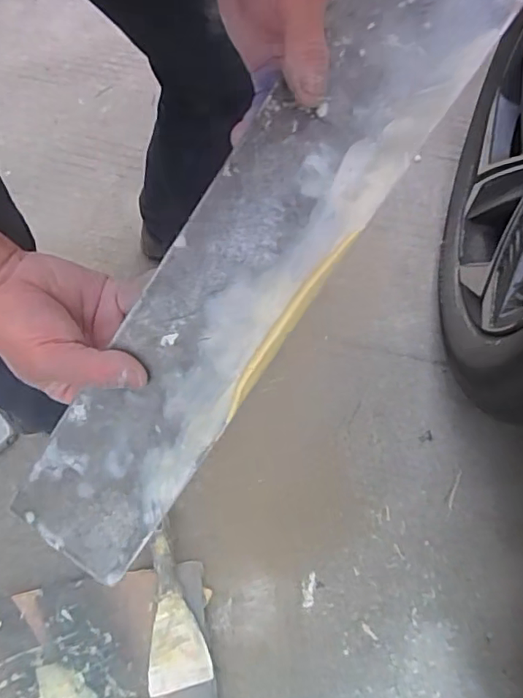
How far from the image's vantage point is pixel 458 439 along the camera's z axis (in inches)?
31.46

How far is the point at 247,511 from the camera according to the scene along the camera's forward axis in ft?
2.509

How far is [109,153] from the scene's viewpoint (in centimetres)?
105.1

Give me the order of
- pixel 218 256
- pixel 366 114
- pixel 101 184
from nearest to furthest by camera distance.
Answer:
pixel 366 114 < pixel 218 256 < pixel 101 184

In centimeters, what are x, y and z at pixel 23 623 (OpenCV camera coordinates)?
(-28.4, 32.5, 67.4)

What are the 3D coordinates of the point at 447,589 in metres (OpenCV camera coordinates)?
(0.245, 0.313, 0.725)

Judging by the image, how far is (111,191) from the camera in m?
1.016

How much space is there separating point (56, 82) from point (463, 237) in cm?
91.0

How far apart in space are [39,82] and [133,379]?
41.80 inches

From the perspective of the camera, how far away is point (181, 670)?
0.660 meters

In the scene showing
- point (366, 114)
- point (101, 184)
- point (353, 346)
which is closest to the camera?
point (366, 114)

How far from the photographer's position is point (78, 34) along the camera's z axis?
1185 mm

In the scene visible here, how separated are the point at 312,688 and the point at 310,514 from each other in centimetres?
19.7

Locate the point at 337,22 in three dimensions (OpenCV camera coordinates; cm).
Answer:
(4.2, -18.1, 28.1)

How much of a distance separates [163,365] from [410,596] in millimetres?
559

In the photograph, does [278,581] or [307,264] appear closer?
[307,264]

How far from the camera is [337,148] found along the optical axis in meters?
0.291

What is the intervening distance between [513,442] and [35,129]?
1030 mm

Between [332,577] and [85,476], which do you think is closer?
[85,476]

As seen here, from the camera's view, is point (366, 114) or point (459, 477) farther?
point (459, 477)

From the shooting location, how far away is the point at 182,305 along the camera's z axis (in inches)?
12.68

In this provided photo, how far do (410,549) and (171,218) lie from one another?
565mm

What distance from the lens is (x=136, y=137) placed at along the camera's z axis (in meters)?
1.079
